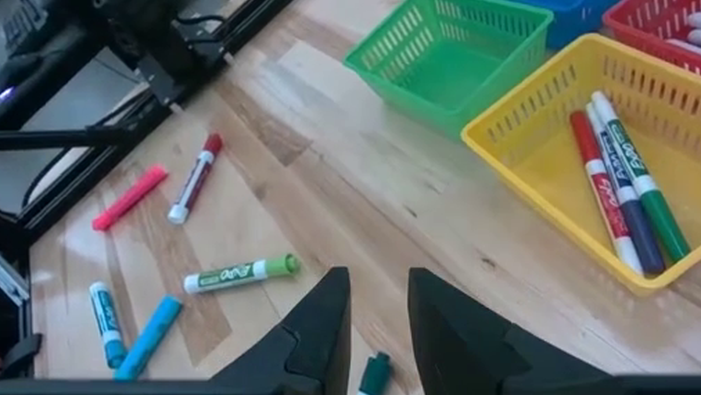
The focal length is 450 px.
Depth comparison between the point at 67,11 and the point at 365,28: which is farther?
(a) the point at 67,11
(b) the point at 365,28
a
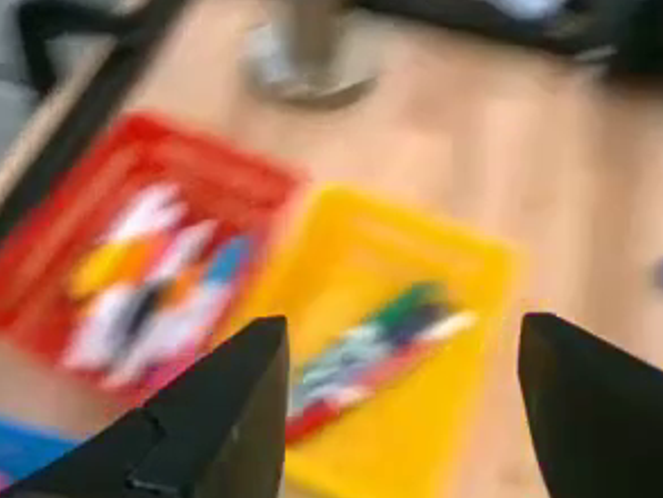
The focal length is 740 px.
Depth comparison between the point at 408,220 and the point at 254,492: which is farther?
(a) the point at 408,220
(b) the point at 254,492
a
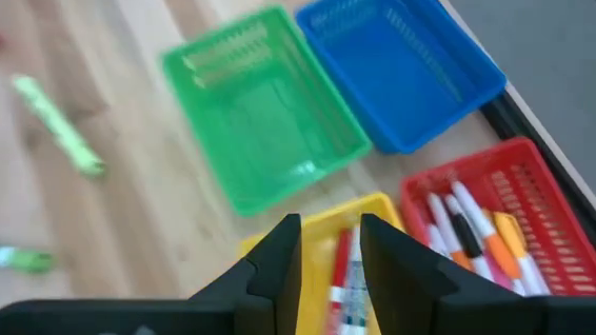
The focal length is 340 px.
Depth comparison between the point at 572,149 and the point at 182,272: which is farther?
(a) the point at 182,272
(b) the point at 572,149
b
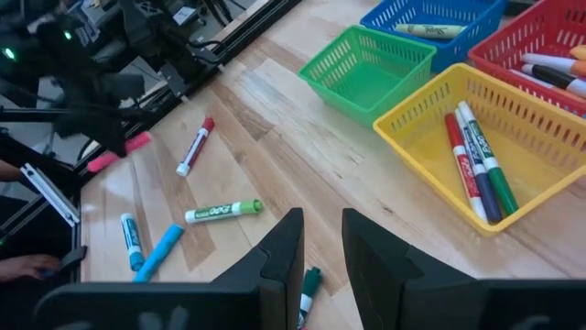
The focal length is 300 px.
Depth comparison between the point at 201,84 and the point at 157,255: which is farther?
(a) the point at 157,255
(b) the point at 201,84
b
